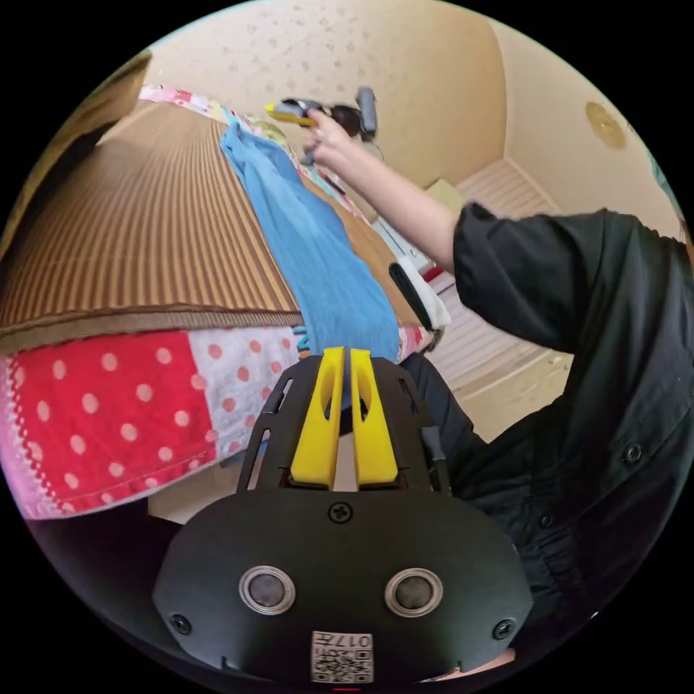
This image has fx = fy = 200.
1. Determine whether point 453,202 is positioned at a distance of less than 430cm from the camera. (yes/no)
Yes.
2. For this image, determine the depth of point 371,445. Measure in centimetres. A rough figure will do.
~7cm.
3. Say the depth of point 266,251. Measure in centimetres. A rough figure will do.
~21cm.
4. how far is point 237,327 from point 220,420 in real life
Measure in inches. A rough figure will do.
~3in.
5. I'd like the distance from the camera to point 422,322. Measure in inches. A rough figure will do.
~36in.
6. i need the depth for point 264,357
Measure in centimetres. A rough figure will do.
~15cm.
